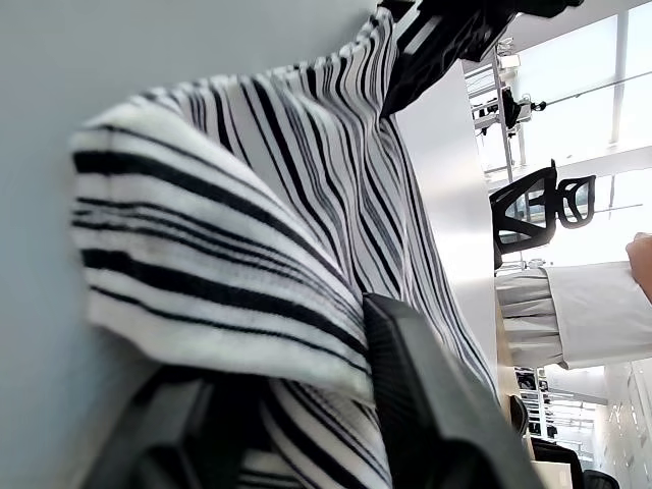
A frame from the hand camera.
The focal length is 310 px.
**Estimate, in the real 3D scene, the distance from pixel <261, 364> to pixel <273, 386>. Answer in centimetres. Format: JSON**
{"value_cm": 1.1}

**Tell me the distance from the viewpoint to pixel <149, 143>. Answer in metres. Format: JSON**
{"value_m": 0.070}

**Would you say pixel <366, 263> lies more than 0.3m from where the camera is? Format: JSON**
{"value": false}

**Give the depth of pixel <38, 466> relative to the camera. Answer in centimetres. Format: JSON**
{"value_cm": 6.2}

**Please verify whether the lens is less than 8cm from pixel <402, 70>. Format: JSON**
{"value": false}

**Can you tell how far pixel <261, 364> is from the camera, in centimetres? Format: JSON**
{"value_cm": 6.7}

